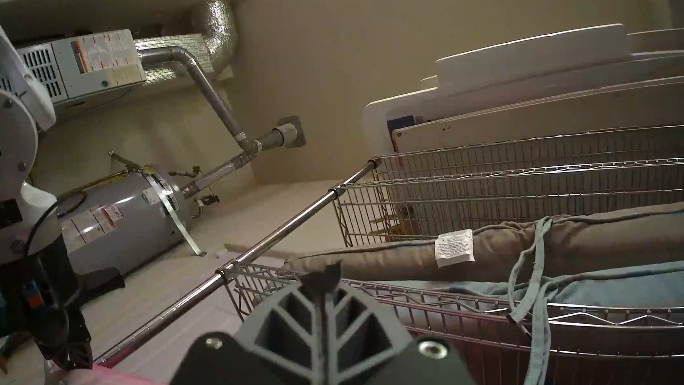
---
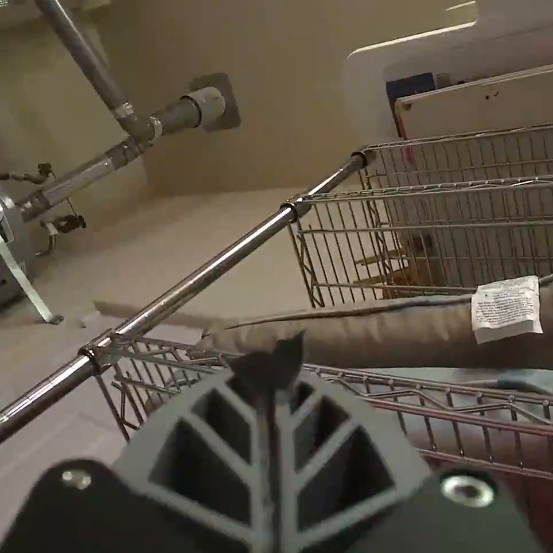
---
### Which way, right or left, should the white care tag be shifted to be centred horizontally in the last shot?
left

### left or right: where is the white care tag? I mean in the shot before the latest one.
right

